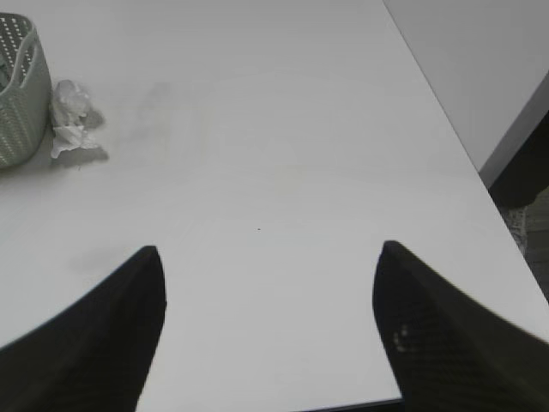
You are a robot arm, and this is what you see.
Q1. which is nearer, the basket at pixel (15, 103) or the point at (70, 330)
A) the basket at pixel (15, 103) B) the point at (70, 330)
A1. B

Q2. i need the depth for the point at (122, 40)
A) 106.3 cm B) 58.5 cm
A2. B

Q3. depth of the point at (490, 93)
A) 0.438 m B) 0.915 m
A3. A

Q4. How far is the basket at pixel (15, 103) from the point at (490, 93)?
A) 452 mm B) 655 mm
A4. A

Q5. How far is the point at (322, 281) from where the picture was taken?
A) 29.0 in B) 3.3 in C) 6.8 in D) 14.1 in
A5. D

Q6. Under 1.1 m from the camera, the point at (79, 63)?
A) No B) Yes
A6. B

